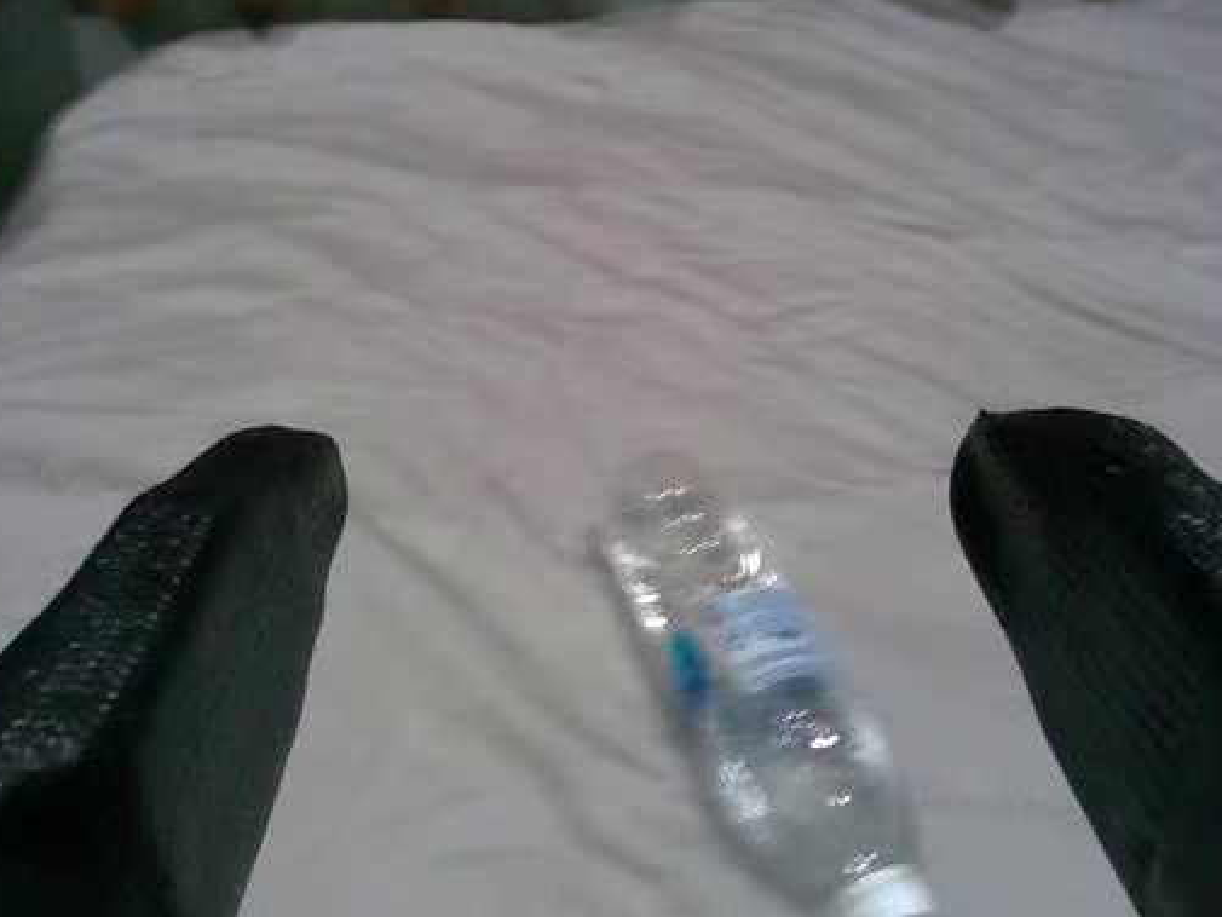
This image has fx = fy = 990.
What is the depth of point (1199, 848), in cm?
6.7
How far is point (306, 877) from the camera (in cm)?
33.1
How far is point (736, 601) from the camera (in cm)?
38.5
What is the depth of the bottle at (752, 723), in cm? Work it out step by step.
Physical span ≈ 6.2 cm
Endpoints: (690, 762), (835, 674)
Span in the image = √((835 − 690)² + (762 − 674)²) = 170 px
Depth = focal length × physical span / span in the image = 990 × 6.2 / 170 = 36.1 cm
